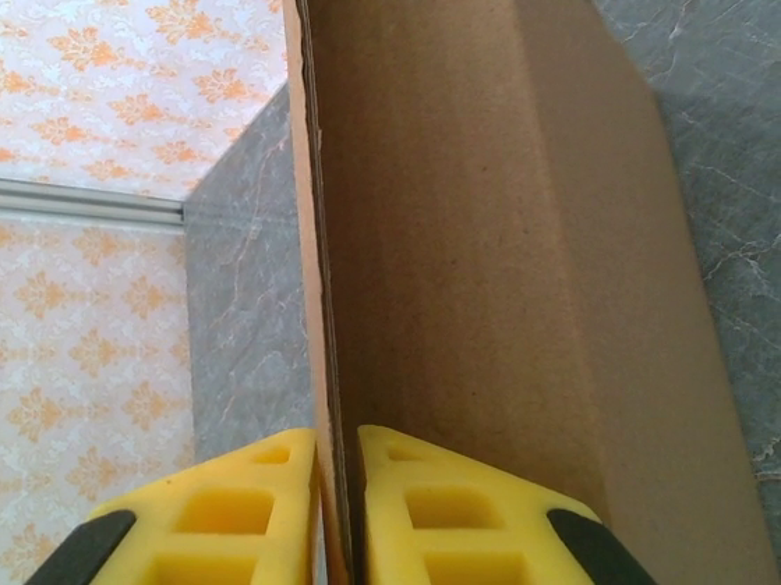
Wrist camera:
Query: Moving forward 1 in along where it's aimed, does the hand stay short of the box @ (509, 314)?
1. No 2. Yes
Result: 1
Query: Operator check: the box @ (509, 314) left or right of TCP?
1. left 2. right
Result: 2
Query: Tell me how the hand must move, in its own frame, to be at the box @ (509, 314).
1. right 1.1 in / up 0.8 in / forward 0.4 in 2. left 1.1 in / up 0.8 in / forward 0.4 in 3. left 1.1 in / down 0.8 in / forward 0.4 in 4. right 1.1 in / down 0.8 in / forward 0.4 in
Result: 1
